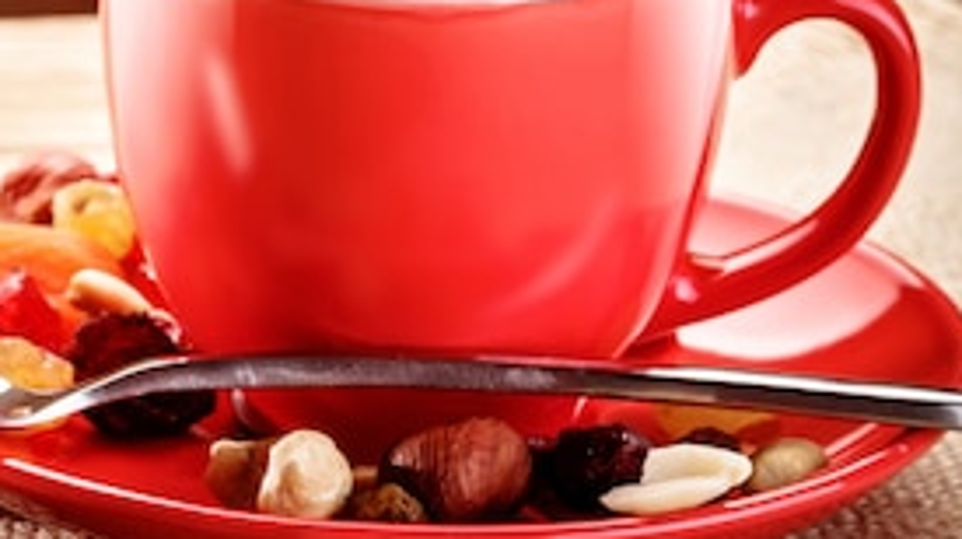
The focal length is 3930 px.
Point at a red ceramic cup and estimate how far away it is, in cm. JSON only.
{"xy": [453, 92], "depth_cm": 48.7}
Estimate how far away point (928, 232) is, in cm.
61.6
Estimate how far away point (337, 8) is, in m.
0.486
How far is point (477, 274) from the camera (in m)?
0.498
